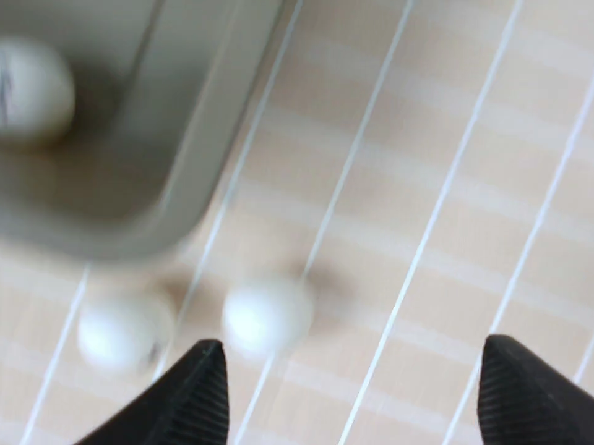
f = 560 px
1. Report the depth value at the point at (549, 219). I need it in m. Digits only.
0.258
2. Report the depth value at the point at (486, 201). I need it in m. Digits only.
0.258
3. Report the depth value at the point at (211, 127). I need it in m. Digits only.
0.170
